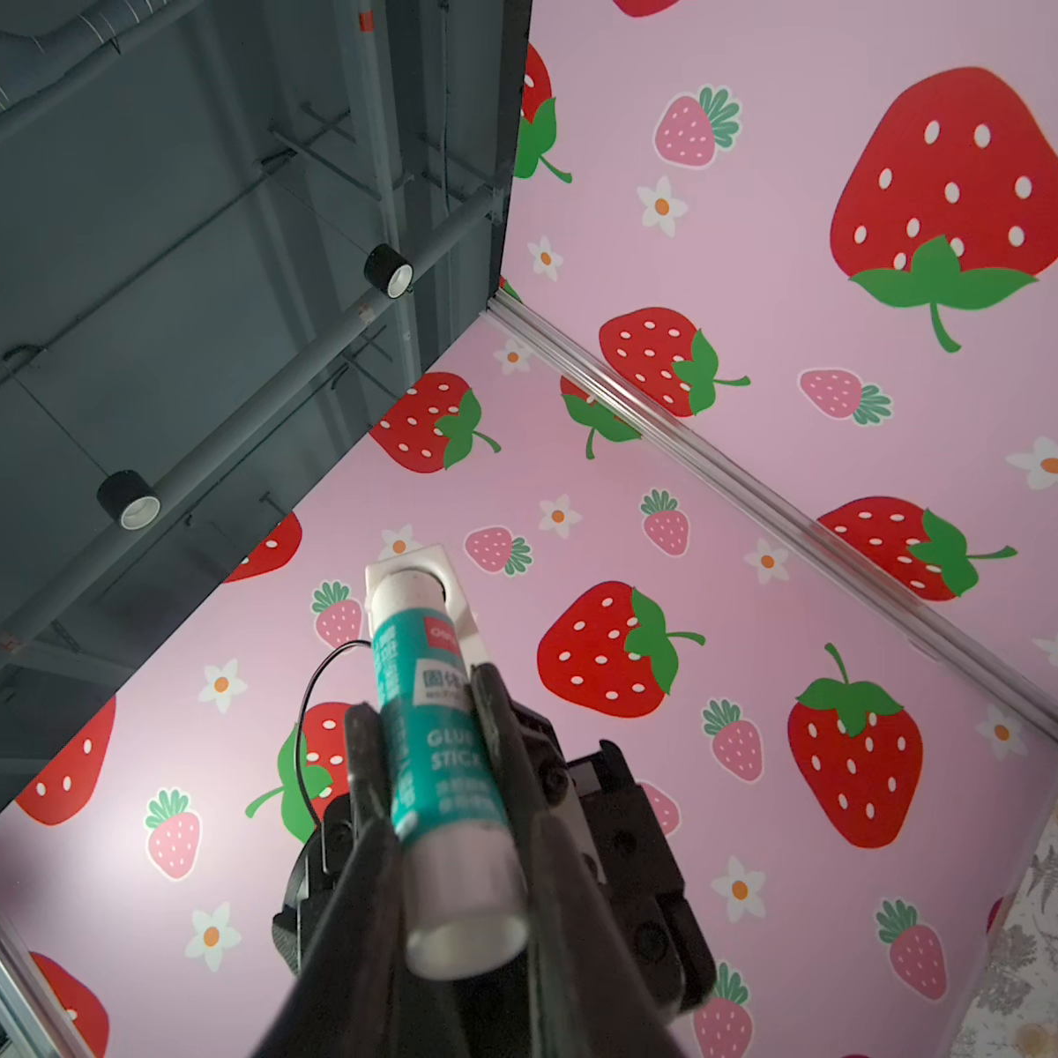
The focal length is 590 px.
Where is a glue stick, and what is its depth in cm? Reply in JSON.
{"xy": [463, 879], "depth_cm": 8.7}
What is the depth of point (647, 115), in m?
0.596
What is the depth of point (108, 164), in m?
2.189
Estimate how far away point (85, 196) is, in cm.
217.7
